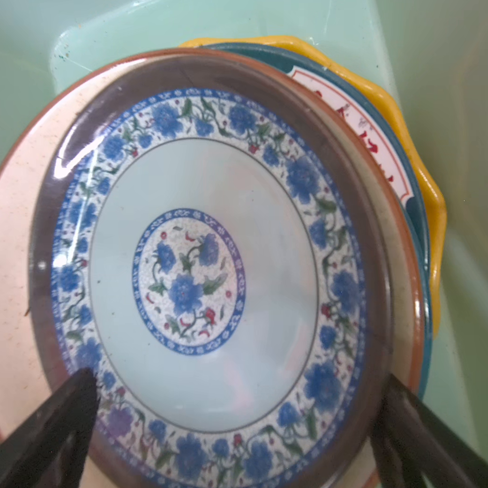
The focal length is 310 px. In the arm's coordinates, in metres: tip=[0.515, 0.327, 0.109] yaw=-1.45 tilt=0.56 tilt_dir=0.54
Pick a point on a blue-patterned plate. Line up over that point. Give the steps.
Blue-patterned plate: at (209, 288)
Going straight down, the gripper lands at: (245, 340)
Error right in the picture ≈ -0.016 m
Error up in the picture ≈ 0.019 m
Picture right, in the arm's axes = (cos(yaw), sin(yaw)) = (cos(-1.45), sin(-1.45)) = (0.121, -0.993)
Picture up, in the arm's axes = (-sin(yaw), cos(yaw)) = (0.993, 0.121)
Move = error right * picture right + error up * picture up = -0.016 * (0.121, -0.993) + 0.019 * (0.993, 0.121) = (0.017, 0.018) m
Goal = tip + move = (0.515, 0.327) + (0.017, 0.018) = (0.532, 0.345) m
Distance to move = sqrt(0.017^2 + 0.018^2) = 0.025 m
Lined up before the move (within 0.02 m)? 0.025 >= 0.02, so no
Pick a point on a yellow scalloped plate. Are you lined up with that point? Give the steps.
Yellow scalloped plate: at (434, 201)
Going straight down, the gripper lands at: (245, 340)
Error right in the picture ≈ 0.076 m
Error up in the picture ≈ 0.053 m
Picture right, in the arm's axes = (cos(yaw), sin(yaw)) = (cos(-1.45), sin(-1.45)) = (0.121, -0.993)
Picture up, in the arm's axes = (-sin(yaw), cos(yaw)) = (0.993, 0.121)
Move = error right * picture right + error up * picture up = 0.076 * (0.121, -0.993) + 0.053 * (0.993, 0.121) = (0.062, -0.069) m
Goal = tip + move = (0.515, 0.327) + (0.062, -0.069) = (0.577, 0.258) m
Distance to move = sqrt(0.062^2 + (-0.069)^2) = 0.093 m
Lined up (within 0.02 m)? 0.093 >= 0.02, so no
